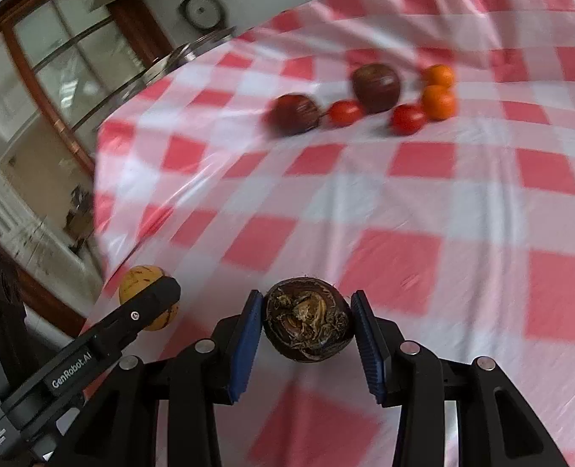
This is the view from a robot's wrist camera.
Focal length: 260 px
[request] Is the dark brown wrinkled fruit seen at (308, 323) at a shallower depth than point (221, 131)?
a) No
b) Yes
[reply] b) Yes
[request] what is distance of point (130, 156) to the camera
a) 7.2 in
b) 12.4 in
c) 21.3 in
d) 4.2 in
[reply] b) 12.4 in
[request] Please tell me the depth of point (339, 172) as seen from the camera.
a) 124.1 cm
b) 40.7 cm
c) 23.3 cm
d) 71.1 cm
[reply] c) 23.3 cm
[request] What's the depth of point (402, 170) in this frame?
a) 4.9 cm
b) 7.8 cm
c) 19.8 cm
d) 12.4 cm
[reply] c) 19.8 cm
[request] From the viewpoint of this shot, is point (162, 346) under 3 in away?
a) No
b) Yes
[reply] a) No
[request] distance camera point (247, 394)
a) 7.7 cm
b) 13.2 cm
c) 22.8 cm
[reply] b) 13.2 cm
